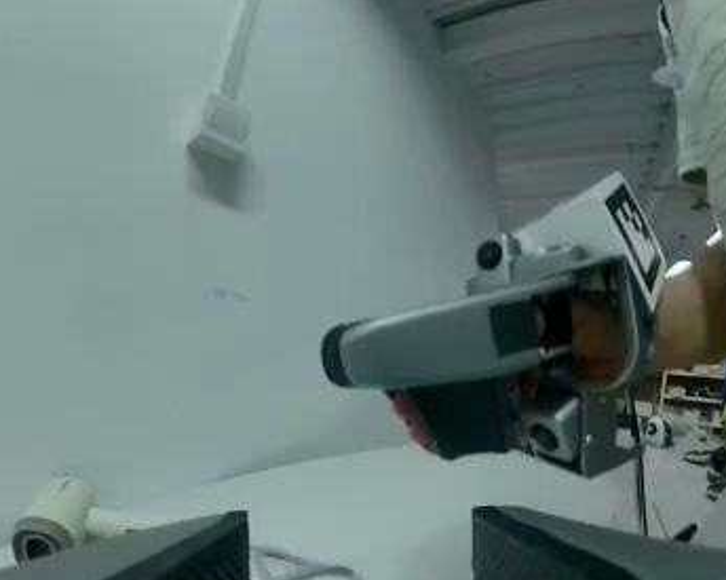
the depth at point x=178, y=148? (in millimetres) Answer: 450
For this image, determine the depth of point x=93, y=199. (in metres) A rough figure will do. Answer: 0.35
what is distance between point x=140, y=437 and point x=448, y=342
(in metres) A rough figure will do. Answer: 0.46
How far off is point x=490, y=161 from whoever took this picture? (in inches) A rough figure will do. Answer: 79
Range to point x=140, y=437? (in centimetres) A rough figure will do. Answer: 36
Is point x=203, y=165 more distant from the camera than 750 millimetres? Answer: Nope
